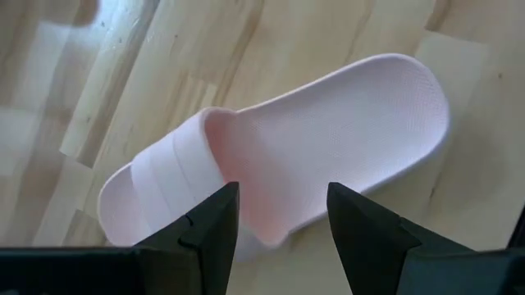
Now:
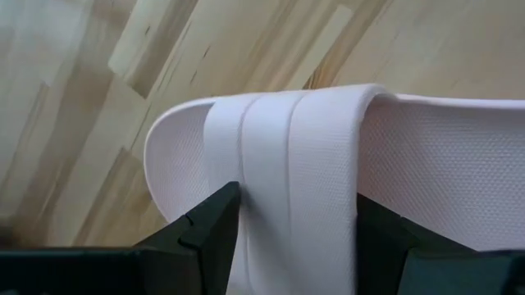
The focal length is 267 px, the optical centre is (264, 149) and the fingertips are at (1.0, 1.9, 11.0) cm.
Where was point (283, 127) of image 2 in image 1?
[174, 157]
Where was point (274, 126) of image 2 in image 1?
[170, 158]
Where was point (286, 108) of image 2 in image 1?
[170, 145]
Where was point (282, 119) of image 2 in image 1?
[172, 152]
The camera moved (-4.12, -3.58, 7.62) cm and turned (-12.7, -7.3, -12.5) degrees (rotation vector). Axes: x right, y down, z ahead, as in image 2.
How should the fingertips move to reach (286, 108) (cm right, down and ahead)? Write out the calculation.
In image 1: (170, 145)
Lens distortion: small
With the camera's turn undone = (170, 145) rotated by (12.7, 7.3, 12.5) degrees = (214, 69)
Disparity in x = 214 - 286 = -72 px
Pixels from centre = 214 - 264 = -50 px
Depth = (focal length × move right - pixels from centre × move ahead) / disparity = (267 × (-4.12) - (-50) × 7.62) / (-72) = (-1100.04 - (-381)) / (-72) = -719.04 / (-72) = 10.0 cm
Right of the camera = (x - centre x) × depth / focal length = (286 - 264) × 10.0 / 267 = 0.8 cm
Down from the camera = (y - centre y) × depth / focal length = (108 - 149) × 10.0 / 267 = -1.5 cm
Offset = (right, down, depth) - fingertips = (0.8, -1.5, 10.0) - (1.0, 1.9, 11.0) = (-0.2, -3.4, -1.0) cm
Between the fingers? no
